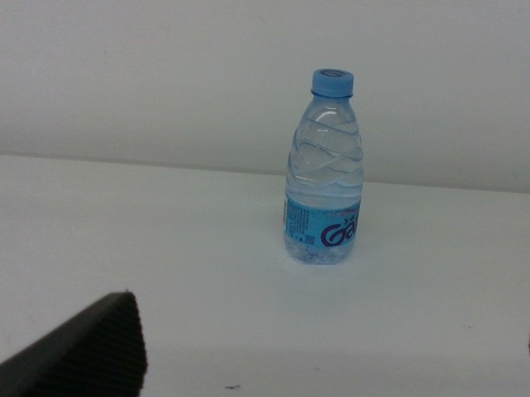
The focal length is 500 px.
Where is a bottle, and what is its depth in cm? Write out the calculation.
Location: (324, 171)
Edge pixels: (287, 163), (362, 169)
Apparent size = √((362 − 287)² + (169 − 163)²) = 75 px
Physical size ≈ 6.0 cm
Depth = focal length × physical size / apparent size = 500 × 6.0 / 75 = 40.0 cm
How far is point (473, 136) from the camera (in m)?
0.631
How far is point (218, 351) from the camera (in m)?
0.348
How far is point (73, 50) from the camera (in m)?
0.578
